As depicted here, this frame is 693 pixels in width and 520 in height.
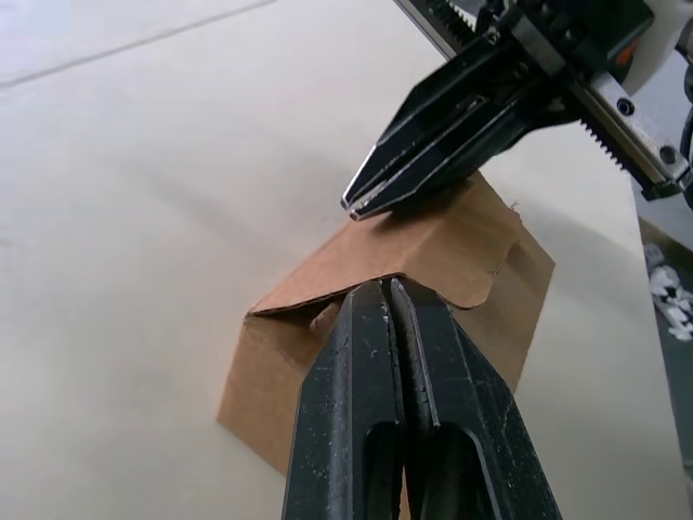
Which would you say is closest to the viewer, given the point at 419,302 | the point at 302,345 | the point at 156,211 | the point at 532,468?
the point at 532,468

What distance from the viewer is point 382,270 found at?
0.106 meters

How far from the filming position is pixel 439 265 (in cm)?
11.1

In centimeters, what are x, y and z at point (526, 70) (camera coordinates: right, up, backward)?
(5.7, 6.0, -13.4)

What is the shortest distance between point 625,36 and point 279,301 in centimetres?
12.9

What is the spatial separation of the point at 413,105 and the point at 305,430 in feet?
0.349

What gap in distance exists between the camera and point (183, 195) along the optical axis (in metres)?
0.202

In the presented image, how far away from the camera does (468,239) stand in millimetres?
122

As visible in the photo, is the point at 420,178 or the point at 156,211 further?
the point at 156,211

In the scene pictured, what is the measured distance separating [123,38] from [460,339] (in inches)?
11.57

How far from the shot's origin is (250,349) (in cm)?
11.9

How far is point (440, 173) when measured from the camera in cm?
12.8

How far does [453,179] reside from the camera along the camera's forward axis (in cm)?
13.5

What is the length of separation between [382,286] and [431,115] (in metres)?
0.063

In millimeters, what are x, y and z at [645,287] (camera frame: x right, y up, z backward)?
(217, -20, -307)

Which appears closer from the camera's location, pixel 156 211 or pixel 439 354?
pixel 439 354

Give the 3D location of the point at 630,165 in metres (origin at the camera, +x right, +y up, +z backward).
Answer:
(0.088, 0.029, -0.130)

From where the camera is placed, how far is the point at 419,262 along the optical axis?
10.8 cm

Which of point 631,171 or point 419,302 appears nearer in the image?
point 419,302

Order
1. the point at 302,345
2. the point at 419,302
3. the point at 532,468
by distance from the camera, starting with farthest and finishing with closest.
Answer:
the point at 302,345
the point at 419,302
the point at 532,468

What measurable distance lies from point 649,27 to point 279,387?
0.153m

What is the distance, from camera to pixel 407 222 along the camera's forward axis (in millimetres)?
128

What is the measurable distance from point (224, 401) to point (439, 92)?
117 millimetres
